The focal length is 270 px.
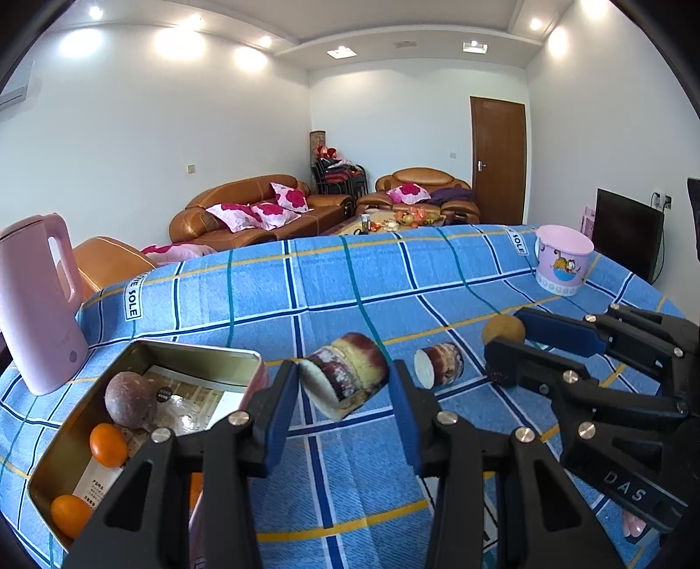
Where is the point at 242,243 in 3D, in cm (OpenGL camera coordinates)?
(-71.3, 40.3, -179.0)

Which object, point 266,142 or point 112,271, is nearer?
point 112,271

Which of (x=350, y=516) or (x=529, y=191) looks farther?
(x=529, y=191)

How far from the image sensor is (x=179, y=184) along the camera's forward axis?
2.039 m

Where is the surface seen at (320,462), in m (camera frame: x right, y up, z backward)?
(-0.014, -0.107, -0.152)

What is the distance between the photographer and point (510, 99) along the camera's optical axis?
256.2 cm

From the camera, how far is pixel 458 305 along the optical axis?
12.15 inches

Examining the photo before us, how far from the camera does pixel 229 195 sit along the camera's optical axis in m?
2.344

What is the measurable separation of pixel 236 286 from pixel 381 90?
4.446m

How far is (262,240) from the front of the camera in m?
1.953

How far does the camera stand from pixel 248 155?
9.099 feet

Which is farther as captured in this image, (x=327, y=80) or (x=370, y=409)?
(x=327, y=80)

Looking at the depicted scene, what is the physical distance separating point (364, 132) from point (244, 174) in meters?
2.085

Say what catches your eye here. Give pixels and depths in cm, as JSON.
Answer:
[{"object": "purple-and-cream cut fruit chunk", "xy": [343, 380], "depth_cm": 10.5}, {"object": "brownish round fruit", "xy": [130, 399], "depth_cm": 14.3}, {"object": "blue checked tablecloth", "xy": [332, 280], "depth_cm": 33.4}, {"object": "open metal tin", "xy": [144, 350], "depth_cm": 20.2}]

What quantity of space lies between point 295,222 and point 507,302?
237.4 centimetres

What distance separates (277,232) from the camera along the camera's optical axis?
85.77 inches

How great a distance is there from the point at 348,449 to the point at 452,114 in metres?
4.419

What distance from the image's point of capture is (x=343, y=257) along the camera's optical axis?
34.5cm
